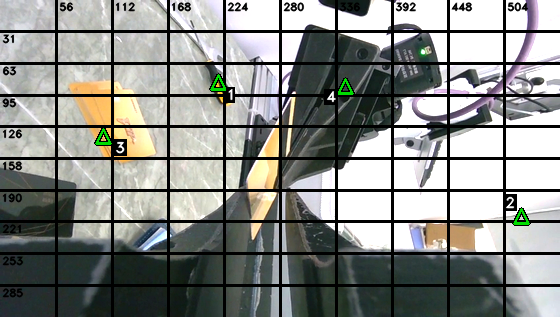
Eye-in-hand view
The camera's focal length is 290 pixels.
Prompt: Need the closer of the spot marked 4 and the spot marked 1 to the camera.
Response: The spot marked 4.

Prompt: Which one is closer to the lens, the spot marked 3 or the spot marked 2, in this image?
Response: The spot marked 3.

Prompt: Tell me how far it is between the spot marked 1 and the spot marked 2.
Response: Approximately 272.8 cm.

